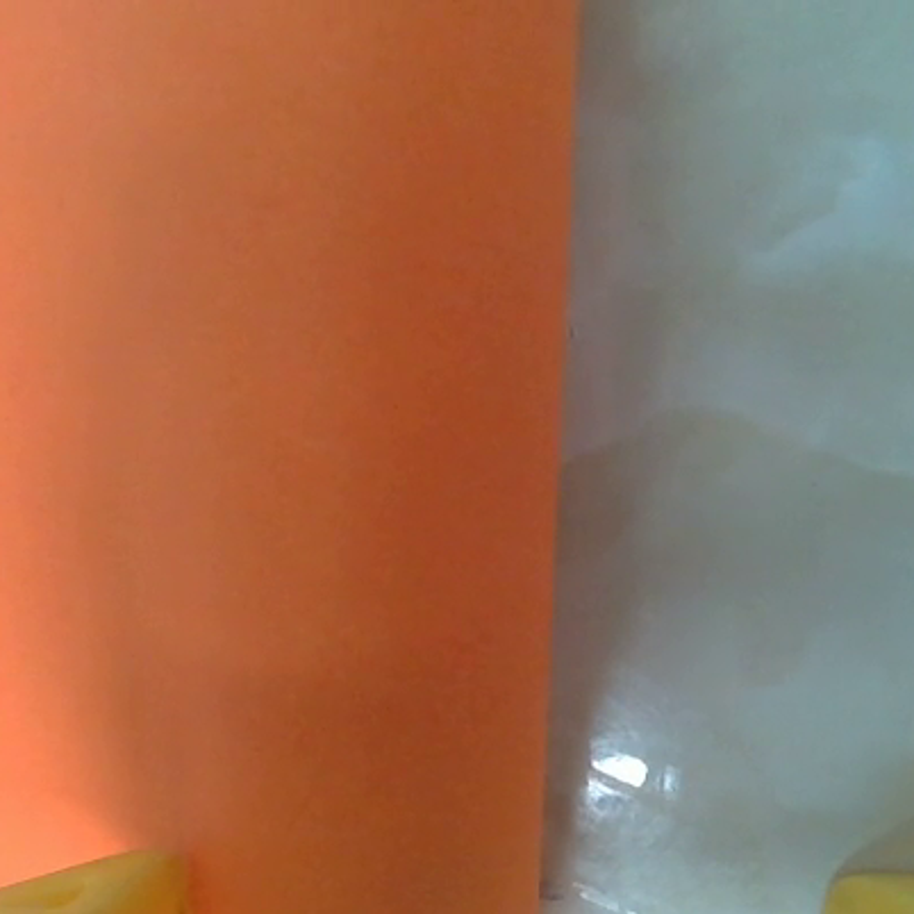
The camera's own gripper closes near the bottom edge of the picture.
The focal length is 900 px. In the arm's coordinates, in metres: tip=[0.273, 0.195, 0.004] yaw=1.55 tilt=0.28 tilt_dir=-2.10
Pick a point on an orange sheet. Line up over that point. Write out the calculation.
Orange sheet: at (180, 285)
Where the gripper would land: (523, 893)
Error right in the image ≈ -0.026 m
Error up in the image ≈ 0.060 m
Image right, in the arm's axes = (cos(yaw), sin(yaw)) = (cos(1.55), sin(1.55)) = (0.021, 1.000)
Image up, in the arm's axes = (-sin(yaw), cos(yaw)) = (-1.000, 0.021)
Move = error right × image right + error up × image up = -0.026 × (0.021, 1.000) + 0.060 × (-1.000, 0.021) = (-0.061, -0.025) m
Goal = tip + move = (0.273, 0.195) + (-0.061, -0.025) = (0.212, 0.170) m
Distance to move = √((-0.061)² + (-0.025)²) = 0.066 m
Lined up before moving (within 0.02 m)? 0.066 ≥ 0.02, so no
